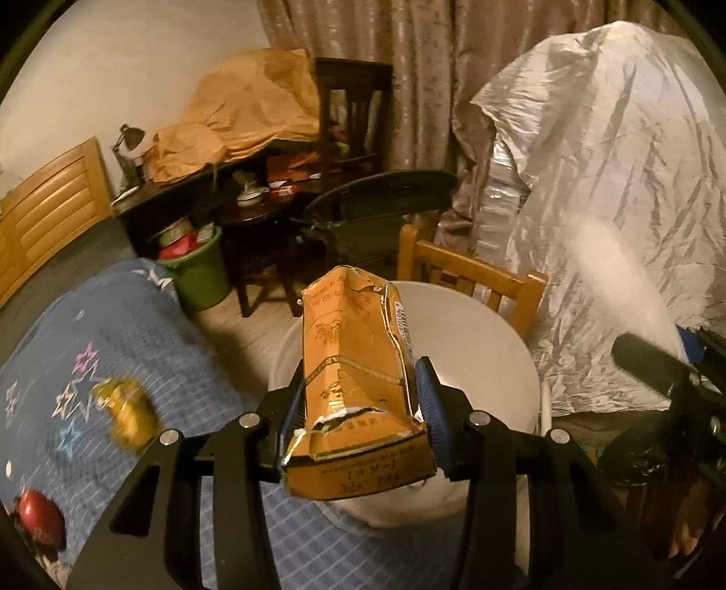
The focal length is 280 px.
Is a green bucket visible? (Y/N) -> Y
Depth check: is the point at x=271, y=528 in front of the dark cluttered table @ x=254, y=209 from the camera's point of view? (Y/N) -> Y
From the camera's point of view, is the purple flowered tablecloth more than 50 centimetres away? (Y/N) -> I don't see the purple flowered tablecloth anywhere in the frame.
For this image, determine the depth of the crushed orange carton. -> 8.8 centimetres
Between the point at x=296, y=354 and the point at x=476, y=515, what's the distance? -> 25.0 centimetres
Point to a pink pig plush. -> I can't answer that: there isn't a pink pig plush in the photo.
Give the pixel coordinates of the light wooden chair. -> x=475, y=278
